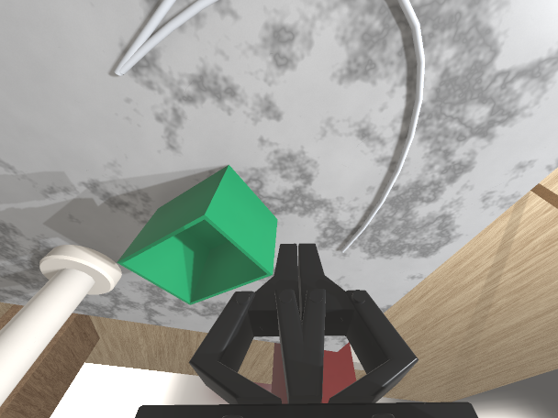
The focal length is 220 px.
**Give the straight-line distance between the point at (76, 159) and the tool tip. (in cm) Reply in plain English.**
Measured from the fingertips, the point at (76, 159) is 24 cm away.

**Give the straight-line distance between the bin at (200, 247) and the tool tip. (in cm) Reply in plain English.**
Measured from the fingertips, the bin is 20 cm away.

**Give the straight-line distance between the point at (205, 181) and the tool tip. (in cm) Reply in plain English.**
Measured from the fingertips, the point at (205, 181) is 15 cm away.

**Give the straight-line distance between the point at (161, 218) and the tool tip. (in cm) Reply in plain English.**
Measured from the fingertips, the point at (161, 218) is 16 cm away.

